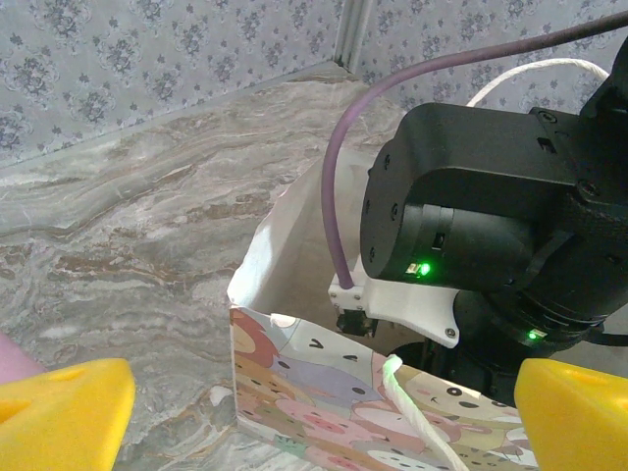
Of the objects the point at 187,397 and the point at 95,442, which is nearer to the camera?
the point at 95,442

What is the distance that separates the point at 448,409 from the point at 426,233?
9.0 centimetres

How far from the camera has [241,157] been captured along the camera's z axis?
0.603m

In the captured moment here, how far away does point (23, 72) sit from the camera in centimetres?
47.8

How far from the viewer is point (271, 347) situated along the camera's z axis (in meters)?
0.175

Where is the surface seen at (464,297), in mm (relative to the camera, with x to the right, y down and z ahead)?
(72, 31, 190)

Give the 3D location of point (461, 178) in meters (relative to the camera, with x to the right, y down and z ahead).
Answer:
(0.046, -0.018, 0.122)

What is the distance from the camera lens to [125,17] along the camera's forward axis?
1.702 ft

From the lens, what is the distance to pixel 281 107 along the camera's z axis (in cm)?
70.2

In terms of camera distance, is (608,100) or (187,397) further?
(187,397)

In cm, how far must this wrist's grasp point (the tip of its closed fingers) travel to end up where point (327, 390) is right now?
11.5

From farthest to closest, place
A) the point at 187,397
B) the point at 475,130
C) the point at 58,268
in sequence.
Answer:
1. the point at 58,268
2. the point at 187,397
3. the point at 475,130

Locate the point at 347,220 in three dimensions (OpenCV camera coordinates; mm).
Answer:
(19, -10, 248)

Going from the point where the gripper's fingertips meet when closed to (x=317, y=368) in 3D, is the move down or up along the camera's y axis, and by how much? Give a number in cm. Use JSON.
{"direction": "down", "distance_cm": 2.7}

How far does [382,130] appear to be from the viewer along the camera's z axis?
2.322 ft

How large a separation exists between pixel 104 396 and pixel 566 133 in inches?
6.73

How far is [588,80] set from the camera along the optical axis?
58.7 cm

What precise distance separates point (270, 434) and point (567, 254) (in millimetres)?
275

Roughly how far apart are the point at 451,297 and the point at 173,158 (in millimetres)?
497

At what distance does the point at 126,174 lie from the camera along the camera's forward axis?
543mm

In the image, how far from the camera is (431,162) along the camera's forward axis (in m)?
0.123

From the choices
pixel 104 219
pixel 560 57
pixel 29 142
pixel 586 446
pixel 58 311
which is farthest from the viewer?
pixel 560 57

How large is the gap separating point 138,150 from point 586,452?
62.1 cm

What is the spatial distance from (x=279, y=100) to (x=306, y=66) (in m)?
0.176

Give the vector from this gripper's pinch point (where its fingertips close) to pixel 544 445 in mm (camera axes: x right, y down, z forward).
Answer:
(48, 11, -9)

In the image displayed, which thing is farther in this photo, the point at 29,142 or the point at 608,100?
the point at 29,142

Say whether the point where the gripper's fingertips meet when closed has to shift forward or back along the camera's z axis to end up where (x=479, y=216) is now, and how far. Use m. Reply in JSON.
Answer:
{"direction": "forward", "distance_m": 0.042}
